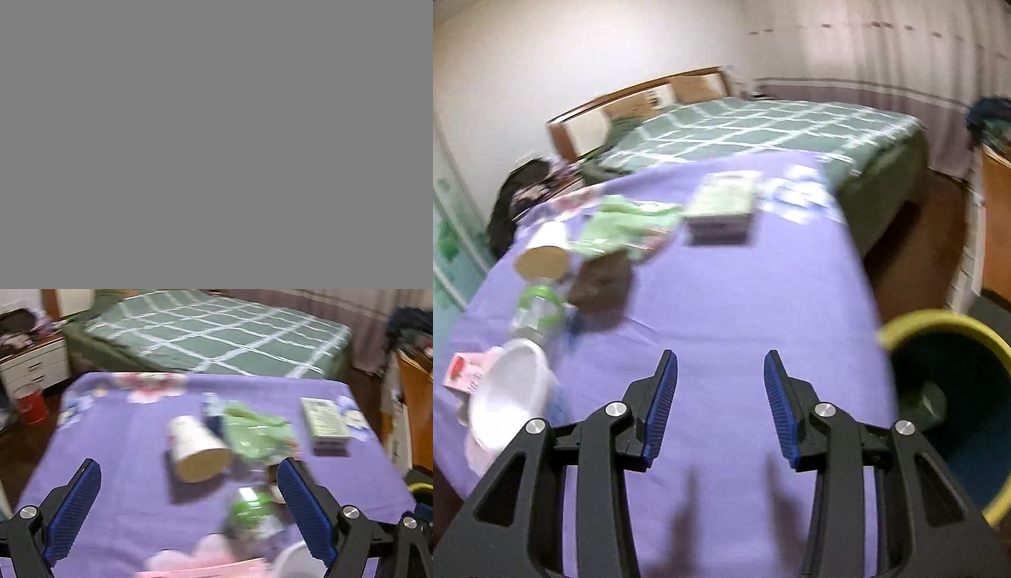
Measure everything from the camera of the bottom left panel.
What's the paper cup at [196, 450]'s width? Answer in a sentence.
Measured across, the paper cup at [196, 450] comes to 3.7in.
How far is the paper cup at [196, 450] from me, looking through this camera? Answer in a sentence.
Along the camera's viewing axis, the paper cup at [196, 450] is 11.6in out.
